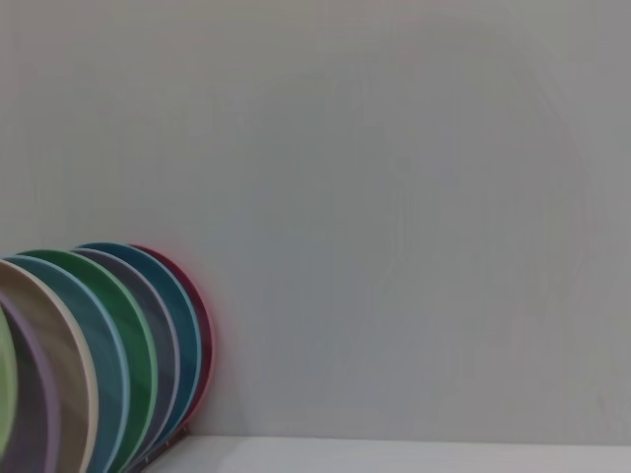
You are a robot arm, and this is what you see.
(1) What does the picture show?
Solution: A row of colourful plates stands on edge at the left, in front of a grey wall and on or beside a white surface.
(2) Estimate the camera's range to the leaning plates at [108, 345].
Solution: 42 centimeters
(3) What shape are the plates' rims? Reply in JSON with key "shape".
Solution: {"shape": "round"}
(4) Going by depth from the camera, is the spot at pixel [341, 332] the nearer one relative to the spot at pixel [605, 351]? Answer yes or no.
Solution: no
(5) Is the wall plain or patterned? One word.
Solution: Plain
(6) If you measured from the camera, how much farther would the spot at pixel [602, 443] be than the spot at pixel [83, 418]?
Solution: 7 centimeters
